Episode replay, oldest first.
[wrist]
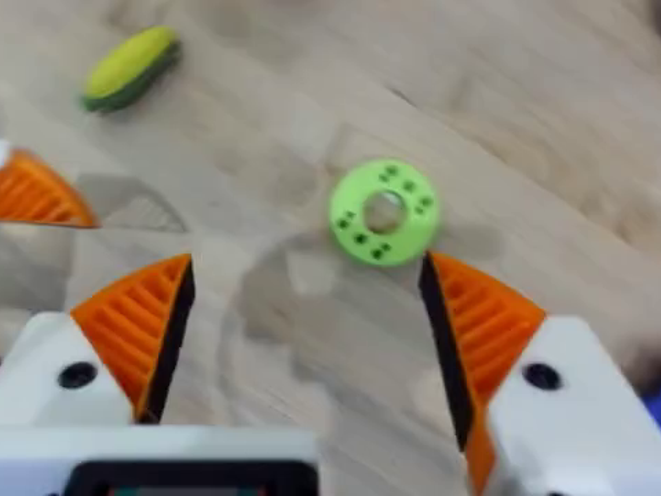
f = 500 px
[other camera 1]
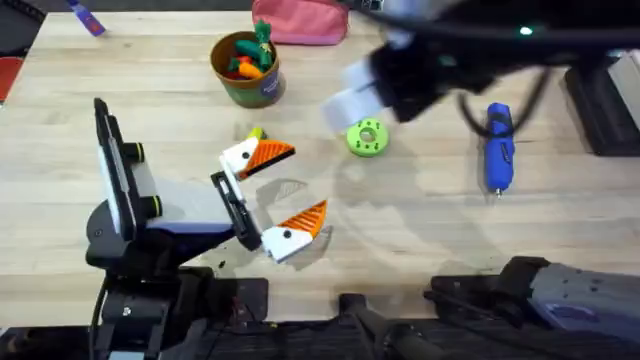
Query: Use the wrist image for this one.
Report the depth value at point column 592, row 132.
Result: 44.1 cm
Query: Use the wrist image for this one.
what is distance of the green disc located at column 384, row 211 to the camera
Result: 43.1 cm
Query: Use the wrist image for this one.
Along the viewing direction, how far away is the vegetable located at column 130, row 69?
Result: 39.1 cm
